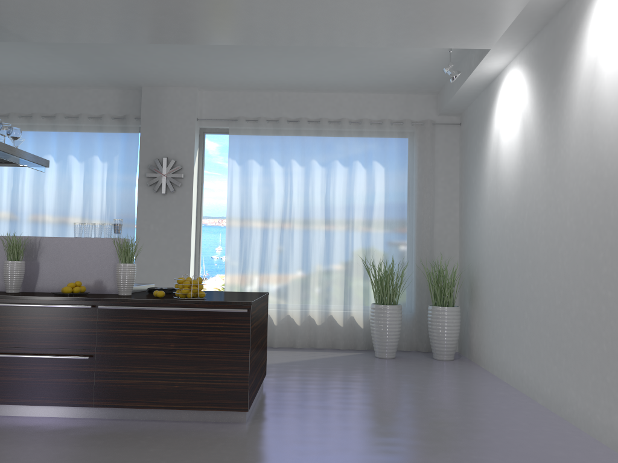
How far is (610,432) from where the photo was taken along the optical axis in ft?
11.2

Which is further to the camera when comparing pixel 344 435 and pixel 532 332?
pixel 532 332

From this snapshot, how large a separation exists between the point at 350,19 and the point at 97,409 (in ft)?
12.0

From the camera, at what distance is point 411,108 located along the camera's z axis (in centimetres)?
737

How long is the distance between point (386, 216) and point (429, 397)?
3036 millimetres

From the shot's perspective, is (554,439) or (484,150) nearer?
(554,439)

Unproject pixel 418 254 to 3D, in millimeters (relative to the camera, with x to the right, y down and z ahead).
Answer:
(1472, 304, 7193)

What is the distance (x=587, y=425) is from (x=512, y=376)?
1.45 m

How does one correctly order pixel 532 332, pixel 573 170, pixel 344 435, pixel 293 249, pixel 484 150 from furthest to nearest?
pixel 293 249 > pixel 484 150 > pixel 532 332 > pixel 573 170 > pixel 344 435

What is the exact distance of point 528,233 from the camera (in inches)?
190

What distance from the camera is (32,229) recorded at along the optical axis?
23.8 feet

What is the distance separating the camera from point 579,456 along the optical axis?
3245 mm

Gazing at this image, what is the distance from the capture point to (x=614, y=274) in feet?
11.2

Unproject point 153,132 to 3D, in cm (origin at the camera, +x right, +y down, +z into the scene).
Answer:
(-211, -134, 727)

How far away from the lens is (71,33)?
4.93 metres

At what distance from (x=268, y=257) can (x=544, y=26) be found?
4242 millimetres

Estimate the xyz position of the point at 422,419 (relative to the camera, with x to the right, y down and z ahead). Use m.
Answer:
(0.84, 1.39, 3.96)

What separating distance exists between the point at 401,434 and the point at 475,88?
419cm

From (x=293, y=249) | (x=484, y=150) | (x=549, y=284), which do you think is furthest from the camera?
(x=293, y=249)

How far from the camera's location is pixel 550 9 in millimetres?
4261

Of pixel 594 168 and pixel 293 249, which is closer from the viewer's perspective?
pixel 594 168

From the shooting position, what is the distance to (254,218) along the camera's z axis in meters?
7.25

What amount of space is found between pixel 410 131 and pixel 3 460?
19.3ft
